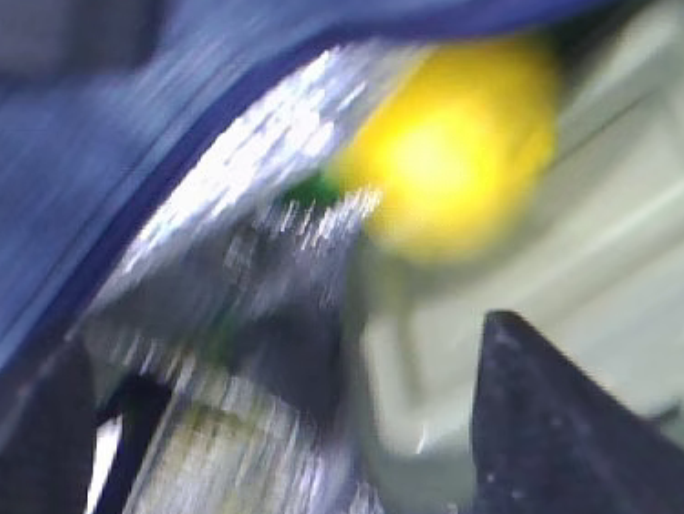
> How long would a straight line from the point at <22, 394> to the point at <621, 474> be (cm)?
5.9 cm
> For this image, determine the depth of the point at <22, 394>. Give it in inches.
3.7 in
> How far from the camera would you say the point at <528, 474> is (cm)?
9.7 cm
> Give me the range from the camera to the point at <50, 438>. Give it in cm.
9.6 cm
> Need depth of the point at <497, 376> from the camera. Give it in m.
0.106 m
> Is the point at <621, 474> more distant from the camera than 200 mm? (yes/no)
No
